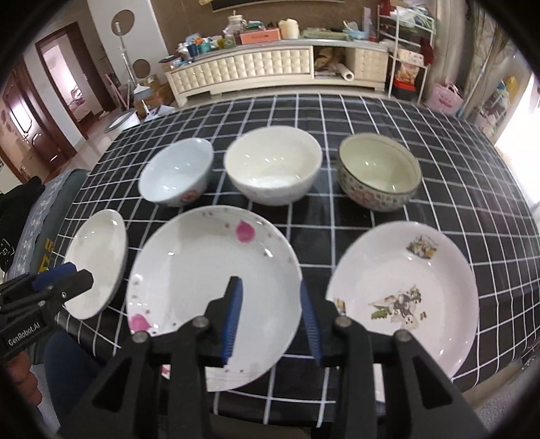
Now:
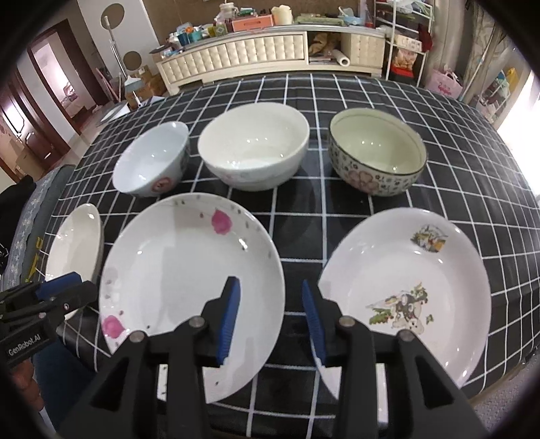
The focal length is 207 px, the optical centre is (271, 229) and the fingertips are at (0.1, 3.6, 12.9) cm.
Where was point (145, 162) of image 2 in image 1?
[168, 173]
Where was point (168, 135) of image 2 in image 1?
[193, 151]
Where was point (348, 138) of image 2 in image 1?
[354, 161]
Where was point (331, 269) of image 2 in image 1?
[339, 273]
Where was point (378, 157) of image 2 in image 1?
[379, 176]
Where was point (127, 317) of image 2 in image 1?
[154, 316]
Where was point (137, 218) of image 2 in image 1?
[166, 226]
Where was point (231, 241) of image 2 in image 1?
[254, 248]
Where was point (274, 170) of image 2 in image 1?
[292, 189]
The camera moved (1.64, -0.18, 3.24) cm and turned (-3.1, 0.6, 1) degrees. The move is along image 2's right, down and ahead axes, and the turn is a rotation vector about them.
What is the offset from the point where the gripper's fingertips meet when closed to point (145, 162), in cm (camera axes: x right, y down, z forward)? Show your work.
Same point in image 1: (168, 173)
Lens distortion: too large to triangulate
Depth ≈ 23.6 cm
Right of the camera ≈ -17.3 cm
Down from the camera ≈ -9.2 cm
From the fingertips = (right, down, depth) − fingertips = (-17.3, -9.2, 23.6) − (0.1, 3.6, 12.9) = (-17.4, -12.8, 10.7) cm
Between the fingers? no
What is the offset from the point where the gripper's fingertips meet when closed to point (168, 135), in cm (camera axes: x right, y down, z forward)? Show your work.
Same point in image 1: (193, 151)
Lens distortion: too large to triangulate
Depth ≈ 23.1 cm
Right of the camera ≈ -13.6 cm
Down from the camera ≈ -12.4 cm
From the fingertips = (right, down, depth) − fingertips = (-13.6, -12.4, 23.1) − (0.1, 3.6, 12.9) = (-13.7, -16.0, 10.2) cm
Between the fingers? no
